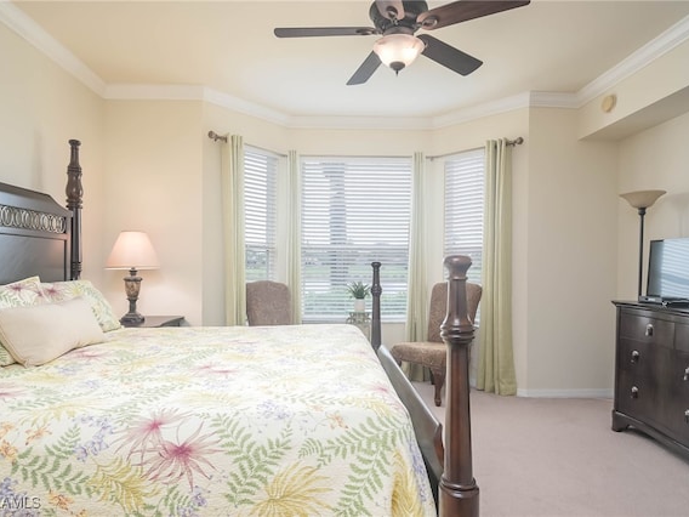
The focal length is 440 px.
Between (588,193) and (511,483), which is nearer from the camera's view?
(511,483)

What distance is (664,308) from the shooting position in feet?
9.32

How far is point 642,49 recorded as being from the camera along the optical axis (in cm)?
316

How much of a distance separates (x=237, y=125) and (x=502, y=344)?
328 centimetres

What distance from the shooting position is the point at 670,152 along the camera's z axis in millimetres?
3496

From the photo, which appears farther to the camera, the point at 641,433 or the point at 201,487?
the point at 641,433

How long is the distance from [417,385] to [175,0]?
3780 mm

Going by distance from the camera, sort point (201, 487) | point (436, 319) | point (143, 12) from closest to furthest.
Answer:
point (201, 487) → point (143, 12) → point (436, 319)

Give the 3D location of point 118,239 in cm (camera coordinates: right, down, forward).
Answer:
(-182, -15, 357)

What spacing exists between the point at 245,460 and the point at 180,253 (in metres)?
3.11

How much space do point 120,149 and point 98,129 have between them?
231 millimetres

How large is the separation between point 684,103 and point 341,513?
142 inches

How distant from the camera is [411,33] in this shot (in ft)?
7.41

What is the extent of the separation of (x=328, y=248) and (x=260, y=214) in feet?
2.70

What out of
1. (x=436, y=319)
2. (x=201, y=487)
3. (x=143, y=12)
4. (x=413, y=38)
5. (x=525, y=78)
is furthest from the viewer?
(x=436, y=319)

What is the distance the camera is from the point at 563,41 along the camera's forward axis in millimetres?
3113

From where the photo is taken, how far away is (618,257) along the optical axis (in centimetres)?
414

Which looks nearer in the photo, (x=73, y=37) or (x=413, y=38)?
(x=413, y=38)

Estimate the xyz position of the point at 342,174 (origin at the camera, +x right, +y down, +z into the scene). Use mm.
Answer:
(-20, -920, 4852)

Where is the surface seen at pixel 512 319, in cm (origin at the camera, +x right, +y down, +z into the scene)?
(159, 58, 422)

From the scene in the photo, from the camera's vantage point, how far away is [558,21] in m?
2.85

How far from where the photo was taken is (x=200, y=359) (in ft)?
6.33

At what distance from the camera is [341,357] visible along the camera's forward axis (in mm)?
1957
